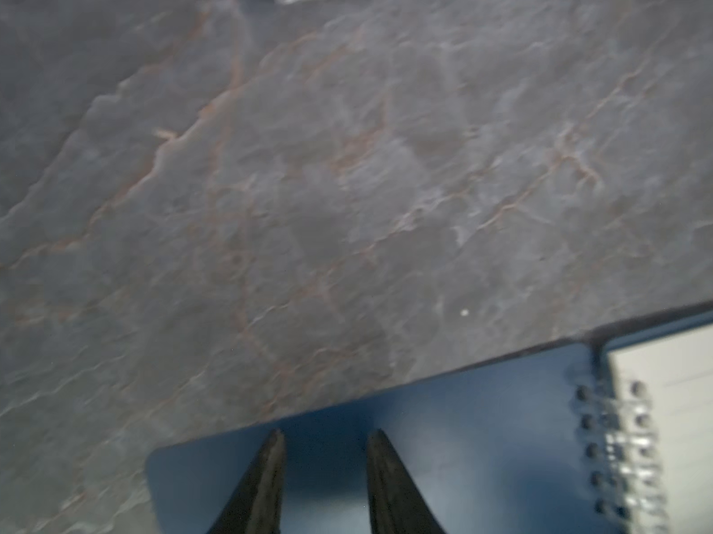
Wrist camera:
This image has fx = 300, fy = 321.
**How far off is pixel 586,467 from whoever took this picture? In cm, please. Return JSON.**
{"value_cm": 11.1}

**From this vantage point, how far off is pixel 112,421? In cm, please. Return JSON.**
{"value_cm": 8.7}

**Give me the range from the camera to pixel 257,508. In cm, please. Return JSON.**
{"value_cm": 6.2}

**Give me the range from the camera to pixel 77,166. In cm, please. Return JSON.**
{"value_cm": 8.2}

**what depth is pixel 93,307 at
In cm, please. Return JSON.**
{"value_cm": 8.4}

